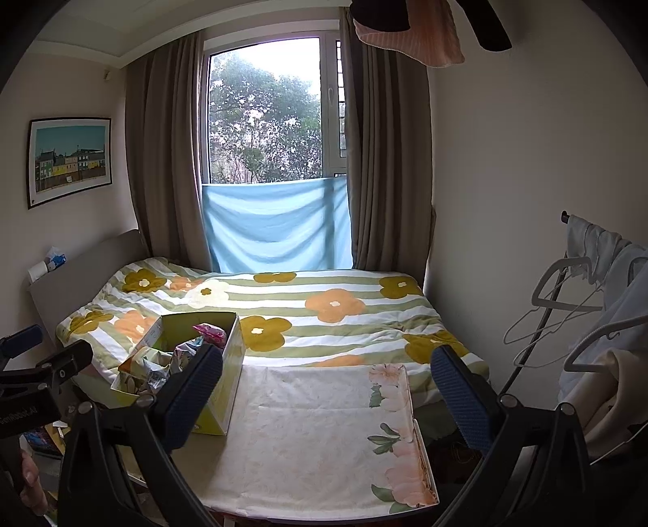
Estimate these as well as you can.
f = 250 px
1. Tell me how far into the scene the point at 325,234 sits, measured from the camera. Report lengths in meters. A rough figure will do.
It's about 1.73 m away.
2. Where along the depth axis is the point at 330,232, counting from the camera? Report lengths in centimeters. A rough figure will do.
I'd say 173 cm.
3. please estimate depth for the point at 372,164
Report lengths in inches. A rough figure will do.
The depth is 53 in.
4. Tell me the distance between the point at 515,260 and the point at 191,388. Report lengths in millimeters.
Looks like 940 mm.
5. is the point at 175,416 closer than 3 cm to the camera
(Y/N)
N.
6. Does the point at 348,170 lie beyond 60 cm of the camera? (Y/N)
Y.
